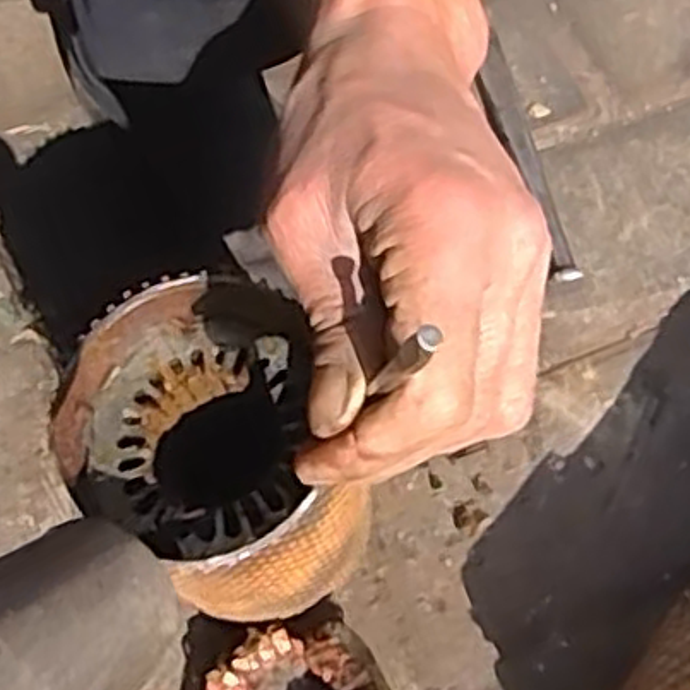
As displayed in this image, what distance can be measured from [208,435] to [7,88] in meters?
0.337

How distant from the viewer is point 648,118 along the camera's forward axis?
23.64 inches

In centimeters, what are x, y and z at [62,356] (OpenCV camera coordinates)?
(-15.3, 0.5, 55.7)

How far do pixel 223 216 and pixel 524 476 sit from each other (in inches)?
8.18

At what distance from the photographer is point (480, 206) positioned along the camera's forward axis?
254mm

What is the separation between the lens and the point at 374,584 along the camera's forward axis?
50.7cm

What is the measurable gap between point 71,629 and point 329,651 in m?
0.283

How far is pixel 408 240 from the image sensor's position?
0.827 feet

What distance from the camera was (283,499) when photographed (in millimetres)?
374

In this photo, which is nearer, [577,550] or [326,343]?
[326,343]

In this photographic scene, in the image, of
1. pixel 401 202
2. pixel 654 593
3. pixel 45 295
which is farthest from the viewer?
pixel 45 295

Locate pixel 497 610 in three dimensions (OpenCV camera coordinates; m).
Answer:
(0.073, 0.123, 0.498)

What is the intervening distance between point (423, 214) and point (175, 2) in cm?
16.4

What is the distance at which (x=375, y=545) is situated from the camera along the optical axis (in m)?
0.513

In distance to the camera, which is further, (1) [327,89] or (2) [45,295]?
(2) [45,295]

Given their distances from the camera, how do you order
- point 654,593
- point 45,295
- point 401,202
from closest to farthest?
point 401,202, point 654,593, point 45,295

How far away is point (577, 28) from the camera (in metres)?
0.629

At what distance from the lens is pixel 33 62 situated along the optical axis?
2.089 ft

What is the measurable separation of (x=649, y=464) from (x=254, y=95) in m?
0.289

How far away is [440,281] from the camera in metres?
0.250

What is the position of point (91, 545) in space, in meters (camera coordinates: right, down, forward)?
(-0.053, 0.041, 0.220)

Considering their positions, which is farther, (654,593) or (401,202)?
(654,593)

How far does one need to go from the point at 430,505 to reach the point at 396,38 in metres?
0.286
